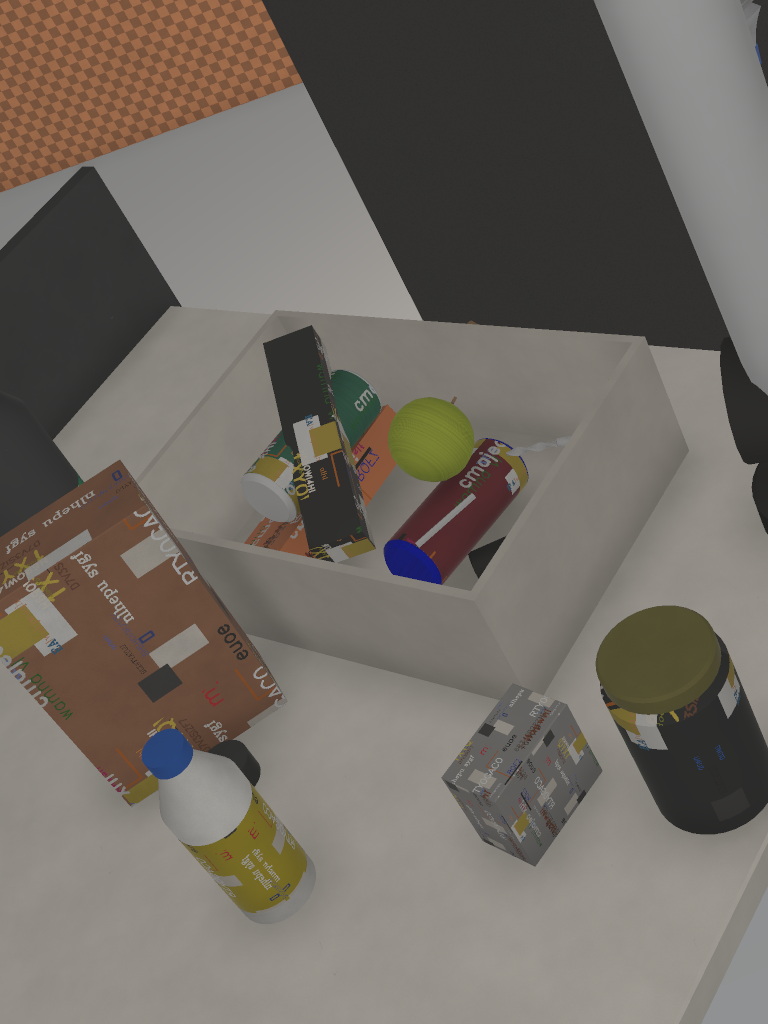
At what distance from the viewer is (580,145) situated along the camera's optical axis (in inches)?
65.93

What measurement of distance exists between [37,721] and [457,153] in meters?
0.86

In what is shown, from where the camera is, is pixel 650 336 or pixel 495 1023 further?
pixel 650 336

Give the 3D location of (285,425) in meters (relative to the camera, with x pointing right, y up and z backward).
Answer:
(-0.078, 0.069, -1.217)

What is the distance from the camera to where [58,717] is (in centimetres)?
111.2

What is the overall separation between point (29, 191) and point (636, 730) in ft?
11.47

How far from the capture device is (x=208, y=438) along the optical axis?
4.337 ft

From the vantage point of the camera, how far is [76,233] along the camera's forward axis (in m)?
1.60

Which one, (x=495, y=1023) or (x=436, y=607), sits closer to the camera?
(x=495, y=1023)

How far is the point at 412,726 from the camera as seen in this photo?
1.12 metres

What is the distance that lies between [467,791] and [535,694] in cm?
7.9

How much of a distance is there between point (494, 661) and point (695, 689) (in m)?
0.22

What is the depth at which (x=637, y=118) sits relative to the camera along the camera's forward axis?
1.60m

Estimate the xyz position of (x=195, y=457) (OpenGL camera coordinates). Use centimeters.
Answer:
(-16.1, 4.7, -131.3)

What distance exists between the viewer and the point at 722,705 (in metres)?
0.89

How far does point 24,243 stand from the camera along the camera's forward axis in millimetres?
1550

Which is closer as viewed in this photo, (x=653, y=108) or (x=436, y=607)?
(x=653, y=108)

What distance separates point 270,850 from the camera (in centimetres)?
101.5

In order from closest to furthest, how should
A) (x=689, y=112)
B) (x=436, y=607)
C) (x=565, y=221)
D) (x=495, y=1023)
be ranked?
(x=689, y=112), (x=495, y=1023), (x=436, y=607), (x=565, y=221)

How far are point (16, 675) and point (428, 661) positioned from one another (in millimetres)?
294

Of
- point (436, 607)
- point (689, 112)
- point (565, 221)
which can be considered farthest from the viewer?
point (565, 221)

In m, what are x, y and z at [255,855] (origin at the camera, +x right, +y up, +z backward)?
(-0.084, -0.225, -1.006)

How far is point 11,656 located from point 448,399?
44.8cm
